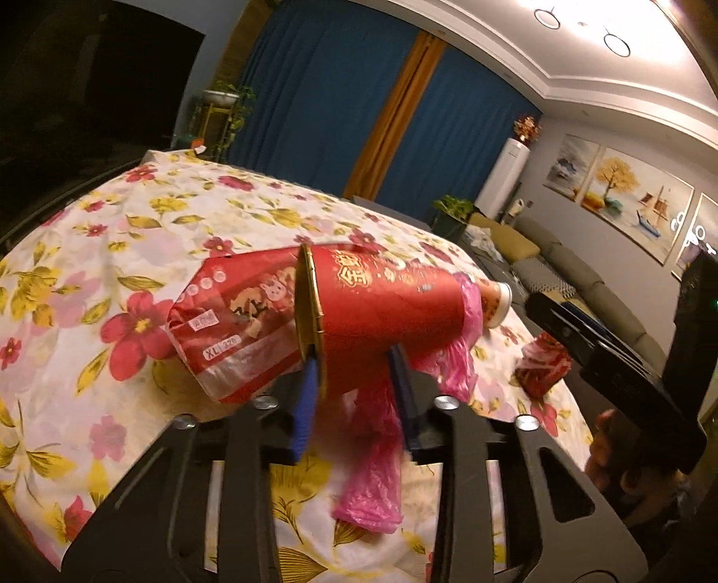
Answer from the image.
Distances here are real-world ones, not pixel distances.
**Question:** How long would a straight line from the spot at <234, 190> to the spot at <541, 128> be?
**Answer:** 4.02m.

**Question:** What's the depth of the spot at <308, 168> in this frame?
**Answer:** 2.93m.

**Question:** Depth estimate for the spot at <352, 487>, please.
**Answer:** 0.13m.

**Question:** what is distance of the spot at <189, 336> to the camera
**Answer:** 0.11m.

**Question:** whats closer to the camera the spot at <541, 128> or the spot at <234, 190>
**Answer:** The spot at <234, 190>.

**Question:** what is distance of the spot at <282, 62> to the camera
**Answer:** 2.16m.

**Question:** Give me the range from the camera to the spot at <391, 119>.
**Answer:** 2.68m.

